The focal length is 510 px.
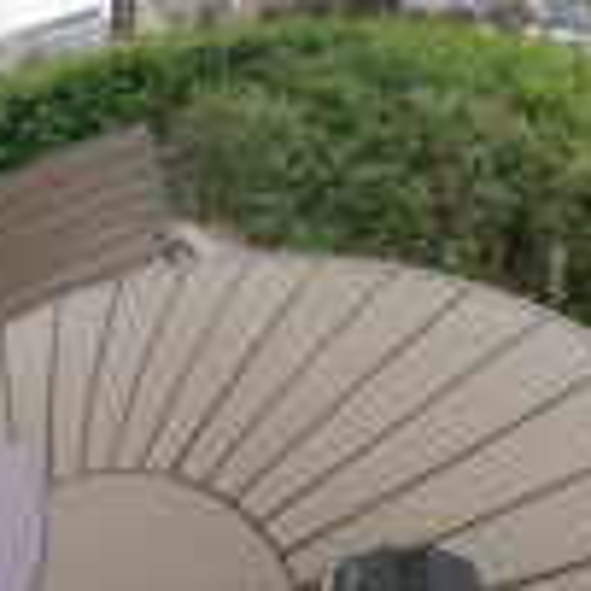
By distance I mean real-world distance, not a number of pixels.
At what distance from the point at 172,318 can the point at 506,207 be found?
1414mm

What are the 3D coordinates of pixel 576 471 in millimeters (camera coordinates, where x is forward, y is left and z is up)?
(240, -154, -93)

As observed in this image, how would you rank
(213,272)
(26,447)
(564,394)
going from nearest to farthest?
(564,394) < (26,447) < (213,272)

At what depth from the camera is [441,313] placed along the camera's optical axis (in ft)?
1.30

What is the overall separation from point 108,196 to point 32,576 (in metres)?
0.85

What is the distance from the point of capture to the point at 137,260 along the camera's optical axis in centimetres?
100.2

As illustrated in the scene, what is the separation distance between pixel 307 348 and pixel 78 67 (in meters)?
3.28

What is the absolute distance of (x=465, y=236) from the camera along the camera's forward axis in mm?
1669

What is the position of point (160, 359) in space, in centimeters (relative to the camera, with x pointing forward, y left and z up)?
(39.0, 10.6, -4.5)

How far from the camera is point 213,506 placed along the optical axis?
259 millimetres

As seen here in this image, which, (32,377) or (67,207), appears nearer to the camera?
(32,377)

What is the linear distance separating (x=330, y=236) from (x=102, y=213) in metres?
1.37

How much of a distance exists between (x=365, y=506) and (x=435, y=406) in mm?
87

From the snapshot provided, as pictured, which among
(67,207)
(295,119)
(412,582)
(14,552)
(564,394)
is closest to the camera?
(412,582)

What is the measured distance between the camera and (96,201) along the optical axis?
37.68 inches

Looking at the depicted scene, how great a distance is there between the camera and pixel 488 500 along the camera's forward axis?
0.768ft

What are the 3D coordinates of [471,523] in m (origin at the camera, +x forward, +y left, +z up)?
(0.224, -0.085, -0.112)

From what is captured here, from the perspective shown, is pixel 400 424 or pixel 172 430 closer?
pixel 400 424

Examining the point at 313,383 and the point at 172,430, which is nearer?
the point at 172,430

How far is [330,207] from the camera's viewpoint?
2236 millimetres

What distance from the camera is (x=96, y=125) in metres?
3.04

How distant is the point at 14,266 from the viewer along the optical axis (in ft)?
2.92

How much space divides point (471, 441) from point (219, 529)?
15.0cm
